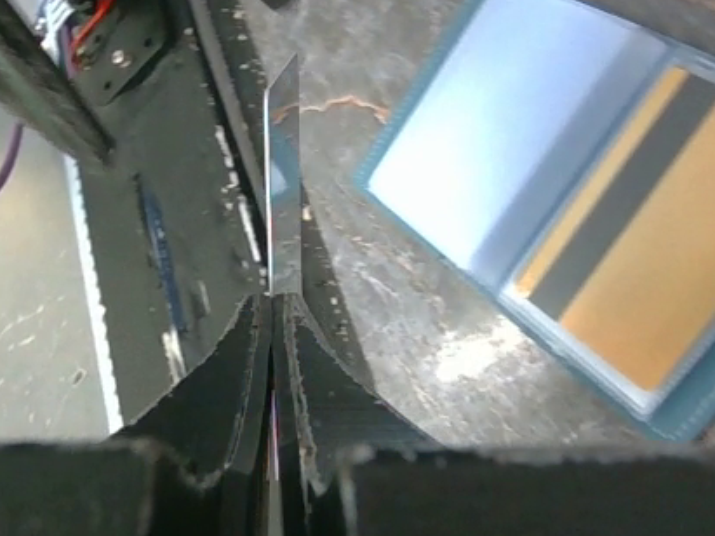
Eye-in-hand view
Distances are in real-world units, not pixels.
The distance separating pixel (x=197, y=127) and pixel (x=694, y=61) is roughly 9 inches.
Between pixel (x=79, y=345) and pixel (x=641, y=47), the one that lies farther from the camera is pixel (x=79, y=345).
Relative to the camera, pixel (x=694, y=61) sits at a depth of 9 inches.
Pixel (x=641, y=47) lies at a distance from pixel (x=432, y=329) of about 5 inches.
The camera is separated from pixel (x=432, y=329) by 11 inches.
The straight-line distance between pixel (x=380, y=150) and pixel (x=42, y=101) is 7 inches.
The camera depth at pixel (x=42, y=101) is 5 inches.
